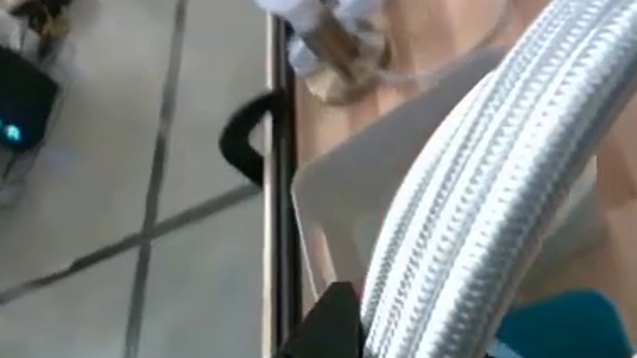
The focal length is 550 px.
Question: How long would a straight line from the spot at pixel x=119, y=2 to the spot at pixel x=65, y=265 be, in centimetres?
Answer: 199.5 centimetres

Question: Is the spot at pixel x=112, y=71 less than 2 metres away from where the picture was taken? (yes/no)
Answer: no

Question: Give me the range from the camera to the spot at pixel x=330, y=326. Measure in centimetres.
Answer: 8.2 centimetres

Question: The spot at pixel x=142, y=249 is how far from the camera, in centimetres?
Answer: 225.7 centimetres

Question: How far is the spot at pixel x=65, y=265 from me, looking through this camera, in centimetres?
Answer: 254.1 centimetres

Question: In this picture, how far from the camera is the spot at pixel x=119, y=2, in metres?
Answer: 3.752 metres

